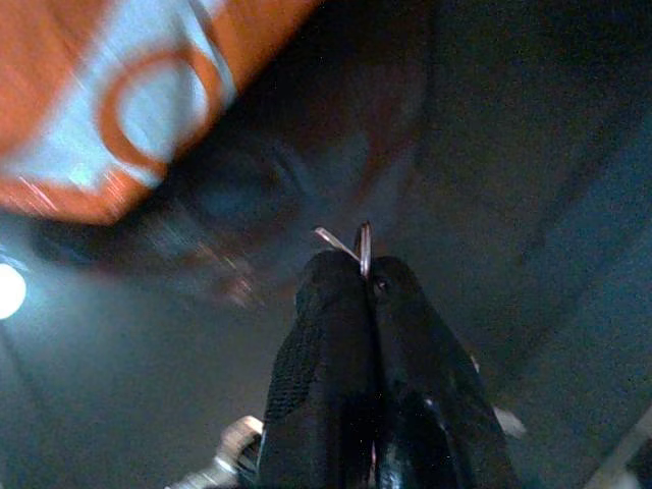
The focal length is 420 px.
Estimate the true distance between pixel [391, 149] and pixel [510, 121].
53 mm
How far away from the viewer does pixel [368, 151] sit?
191 mm
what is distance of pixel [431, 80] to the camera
195 mm
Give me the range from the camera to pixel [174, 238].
199 mm
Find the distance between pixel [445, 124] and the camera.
187 mm
